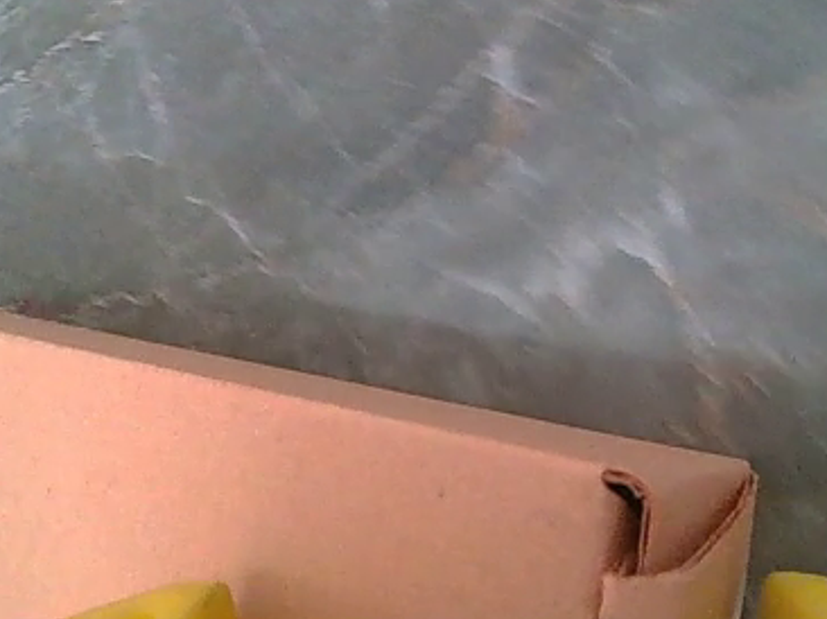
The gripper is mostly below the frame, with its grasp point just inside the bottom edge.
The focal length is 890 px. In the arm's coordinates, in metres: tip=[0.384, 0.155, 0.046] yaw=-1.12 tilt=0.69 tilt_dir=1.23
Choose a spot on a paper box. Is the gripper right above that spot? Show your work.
Paper box: pixel (489, 602)
Going straight down, the gripper lands at: (493, 616)
Offset right in the image ≈ 0.006 m
Offset up in the image ≈ 0.006 m
Image right, in the arm's axes = (cos(yaw), sin(yaw)) = (cos(-1.12), sin(-1.12)) = (0.436, -0.900)
Image up, in the arm's axes = (-sin(yaw), cos(yaw)) = (0.900, 0.436)
Move = offset right * image right + offset up * image up = 0.006 * (0.436, -0.900) + 0.006 * (0.900, 0.436) = (0.008, -0.003) m
New position = tip + move = (0.384, 0.155) + (0.008, -0.003) = (0.392, 0.152) m
Distance to move = sqrt(0.008^2 + (-0.003)^2) = 0.009 m
Lined up (within 0.02 m)? 0.009 < 0.02, so yes
